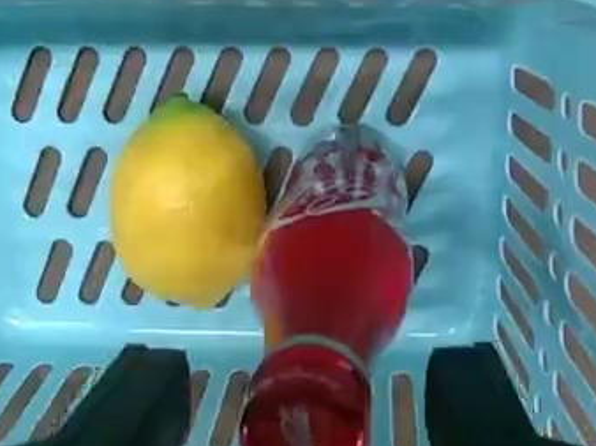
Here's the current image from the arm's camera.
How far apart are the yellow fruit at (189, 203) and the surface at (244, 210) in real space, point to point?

0.9 inches

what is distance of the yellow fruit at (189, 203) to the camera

10.8 inches

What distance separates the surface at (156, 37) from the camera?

12.1 inches

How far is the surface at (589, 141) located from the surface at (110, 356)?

9.9 inches

